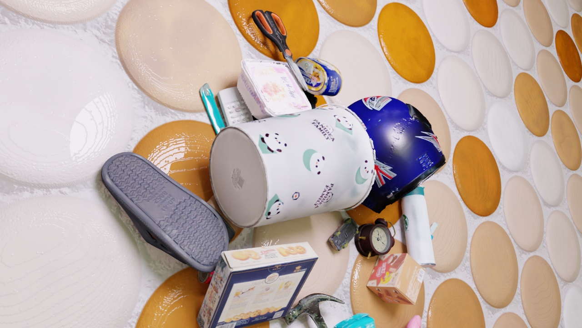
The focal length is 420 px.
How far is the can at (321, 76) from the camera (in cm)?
97.6
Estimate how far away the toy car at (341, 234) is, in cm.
98.8
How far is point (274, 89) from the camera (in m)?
0.88
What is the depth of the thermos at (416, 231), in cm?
110.5
